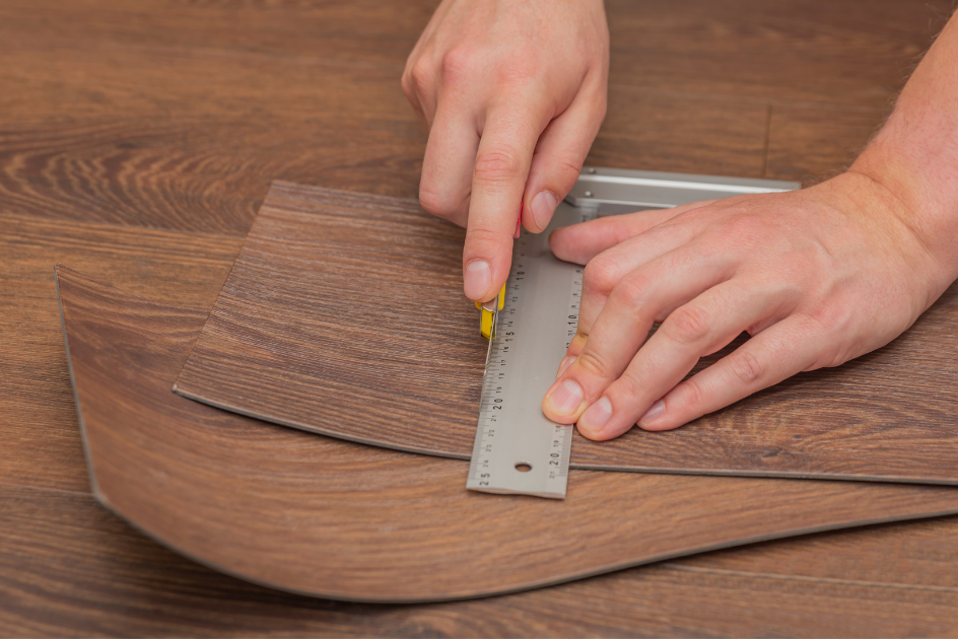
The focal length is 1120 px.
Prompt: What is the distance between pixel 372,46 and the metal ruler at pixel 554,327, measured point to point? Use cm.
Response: 30.5

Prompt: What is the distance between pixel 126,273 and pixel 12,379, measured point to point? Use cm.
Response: 7.9

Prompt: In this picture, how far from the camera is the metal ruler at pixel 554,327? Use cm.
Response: 52.2

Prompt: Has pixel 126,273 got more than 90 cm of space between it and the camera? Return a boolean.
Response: false

